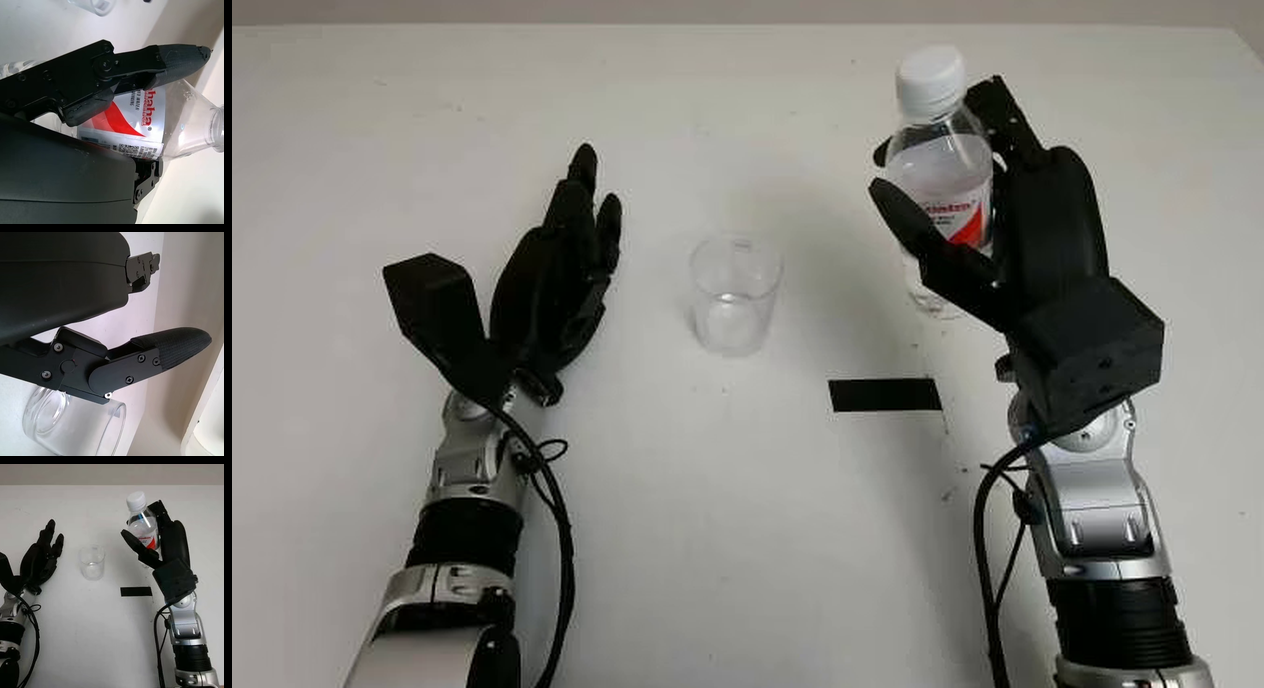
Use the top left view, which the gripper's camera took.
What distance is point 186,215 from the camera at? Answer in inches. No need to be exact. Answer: 28 in
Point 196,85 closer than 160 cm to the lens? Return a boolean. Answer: True
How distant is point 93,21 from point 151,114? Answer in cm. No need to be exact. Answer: 31 cm
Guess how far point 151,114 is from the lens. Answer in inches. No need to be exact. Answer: 4 in
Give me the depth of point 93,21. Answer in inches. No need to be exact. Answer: 14 in
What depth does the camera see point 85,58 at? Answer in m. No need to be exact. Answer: 0.08 m
